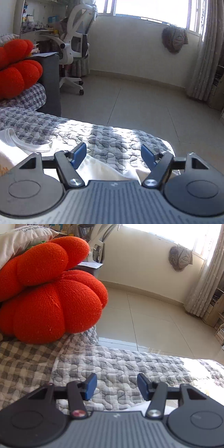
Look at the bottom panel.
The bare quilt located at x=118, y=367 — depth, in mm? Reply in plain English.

The estimated depth of the bare quilt located at x=118, y=367 from the camera is 275 millimetres.

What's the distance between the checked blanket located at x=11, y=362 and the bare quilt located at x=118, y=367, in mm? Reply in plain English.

The direct distance between the checked blanket located at x=11, y=362 and the bare quilt located at x=118, y=367 works out to 250 millimetres.

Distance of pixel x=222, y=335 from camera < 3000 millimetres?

Yes.

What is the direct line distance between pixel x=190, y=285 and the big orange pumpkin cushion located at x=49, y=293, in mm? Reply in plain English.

From pixel x=190, y=285 to the big orange pumpkin cushion located at x=49, y=293 it is 2378 millimetres.

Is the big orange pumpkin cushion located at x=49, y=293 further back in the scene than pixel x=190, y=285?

No.

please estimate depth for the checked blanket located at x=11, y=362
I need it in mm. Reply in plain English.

The checked blanket located at x=11, y=362 has a depth from the camera of 224 millimetres.

